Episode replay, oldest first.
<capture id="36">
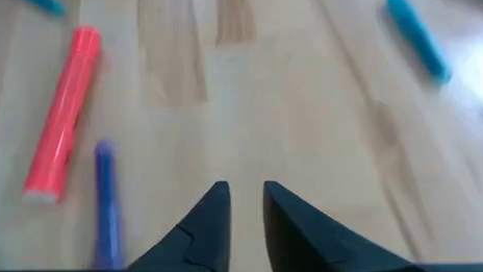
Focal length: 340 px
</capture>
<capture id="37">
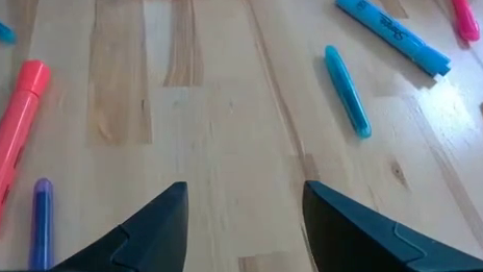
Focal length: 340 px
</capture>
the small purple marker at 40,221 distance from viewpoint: 181 millimeters
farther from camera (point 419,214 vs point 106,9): point 106,9
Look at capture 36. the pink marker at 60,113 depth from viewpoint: 190 millimeters
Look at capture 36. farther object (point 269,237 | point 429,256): point 429,256
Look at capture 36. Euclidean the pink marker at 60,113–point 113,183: 53 millimeters
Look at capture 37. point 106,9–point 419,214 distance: 291 millimeters
